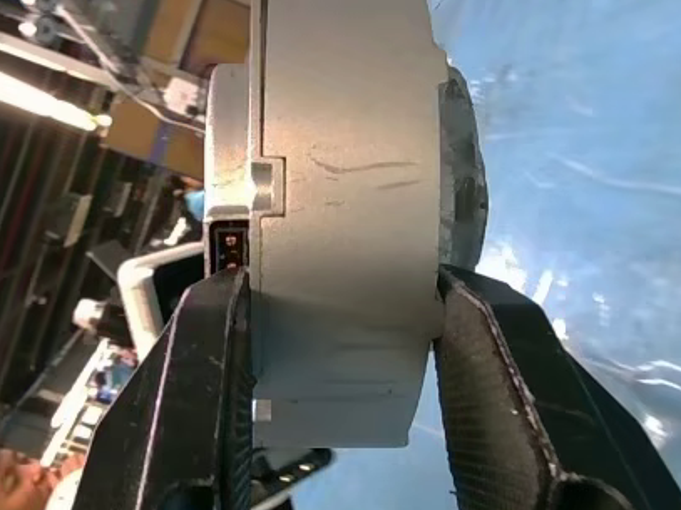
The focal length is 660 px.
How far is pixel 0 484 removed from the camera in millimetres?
930

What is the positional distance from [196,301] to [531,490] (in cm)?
4.3

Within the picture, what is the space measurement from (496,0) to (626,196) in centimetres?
29.1

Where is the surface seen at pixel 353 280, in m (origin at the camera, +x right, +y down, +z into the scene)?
(0.002, 0.004, 0.095)

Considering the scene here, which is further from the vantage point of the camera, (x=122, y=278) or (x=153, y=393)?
(x=122, y=278)

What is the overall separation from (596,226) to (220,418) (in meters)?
0.265

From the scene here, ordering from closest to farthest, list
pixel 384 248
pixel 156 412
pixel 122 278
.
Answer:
1. pixel 156 412
2. pixel 384 248
3. pixel 122 278

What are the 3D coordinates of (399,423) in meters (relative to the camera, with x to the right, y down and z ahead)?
(0.009, 0.027, 0.109)

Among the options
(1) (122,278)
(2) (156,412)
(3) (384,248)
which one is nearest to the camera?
(2) (156,412)

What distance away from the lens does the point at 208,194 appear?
106 mm

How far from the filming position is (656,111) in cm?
28.8

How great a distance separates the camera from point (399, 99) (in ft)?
0.318

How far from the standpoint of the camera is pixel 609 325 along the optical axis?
26.8cm

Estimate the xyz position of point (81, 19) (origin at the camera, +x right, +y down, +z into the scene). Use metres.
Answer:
(-0.317, -0.289, 0.766)

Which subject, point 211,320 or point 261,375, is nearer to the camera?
point 211,320

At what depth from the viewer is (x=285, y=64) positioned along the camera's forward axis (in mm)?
98

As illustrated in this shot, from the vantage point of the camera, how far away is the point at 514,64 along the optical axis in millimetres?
447

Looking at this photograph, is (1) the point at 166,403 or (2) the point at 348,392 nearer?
(1) the point at 166,403

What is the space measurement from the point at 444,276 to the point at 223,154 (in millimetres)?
40

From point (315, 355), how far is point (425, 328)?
0.054 ft

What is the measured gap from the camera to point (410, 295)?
9.6cm

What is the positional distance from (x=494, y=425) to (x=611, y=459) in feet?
0.044

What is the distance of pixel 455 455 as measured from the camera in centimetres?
9.0
